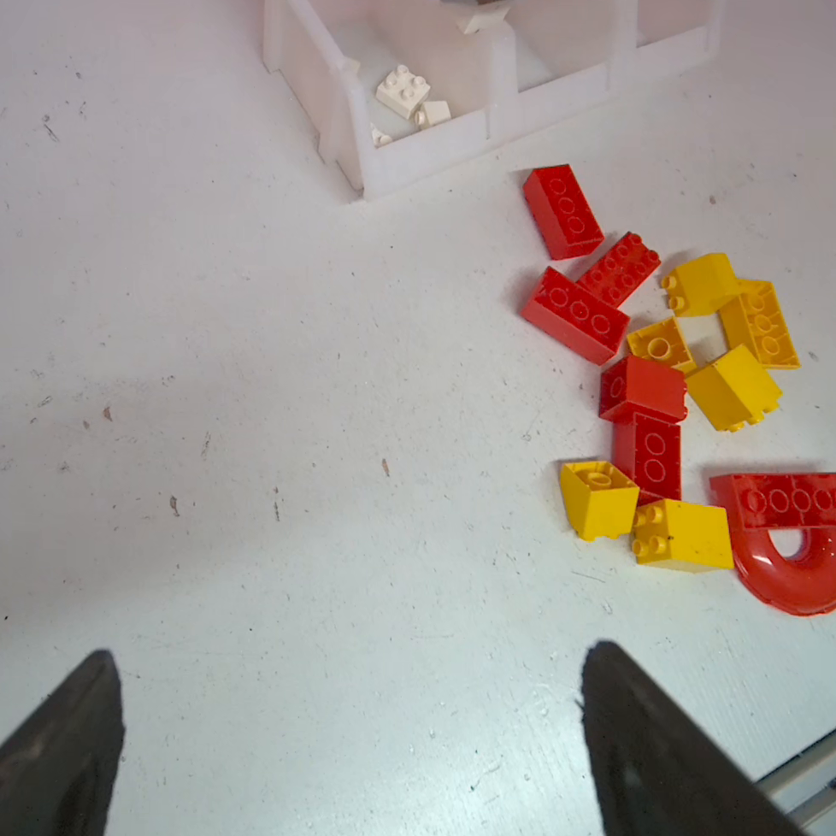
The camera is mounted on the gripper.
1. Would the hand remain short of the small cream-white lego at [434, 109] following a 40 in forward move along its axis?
nope
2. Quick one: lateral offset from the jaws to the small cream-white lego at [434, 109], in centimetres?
7.3 to the right
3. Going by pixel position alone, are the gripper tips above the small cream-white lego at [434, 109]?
nope
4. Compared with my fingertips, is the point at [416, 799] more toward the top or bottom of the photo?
bottom
